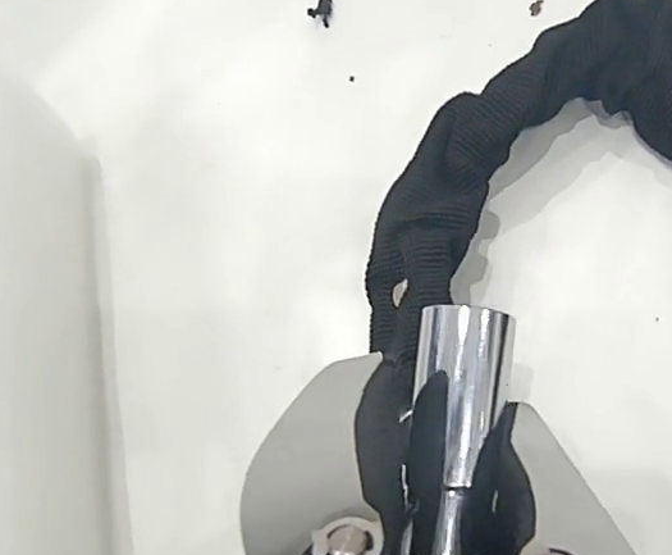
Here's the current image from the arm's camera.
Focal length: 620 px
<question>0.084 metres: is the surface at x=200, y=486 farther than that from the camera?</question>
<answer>Yep.</answer>
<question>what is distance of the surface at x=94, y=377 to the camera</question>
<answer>That's 0.184 metres.</answer>
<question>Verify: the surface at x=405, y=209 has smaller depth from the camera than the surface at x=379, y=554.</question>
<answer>Nope.</answer>
